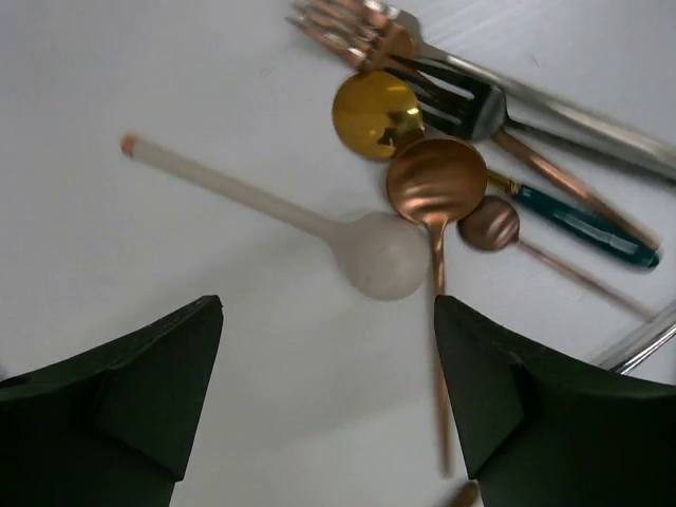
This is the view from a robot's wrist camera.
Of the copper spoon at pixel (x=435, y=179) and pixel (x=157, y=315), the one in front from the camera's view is the copper spoon at pixel (x=435, y=179).
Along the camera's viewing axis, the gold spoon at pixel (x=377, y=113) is 201 mm out.
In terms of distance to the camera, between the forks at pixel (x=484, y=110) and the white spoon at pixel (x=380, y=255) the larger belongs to the white spoon.
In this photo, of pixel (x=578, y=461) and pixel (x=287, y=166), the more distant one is pixel (x=287, y=166).
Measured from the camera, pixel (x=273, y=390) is 259 mm away.
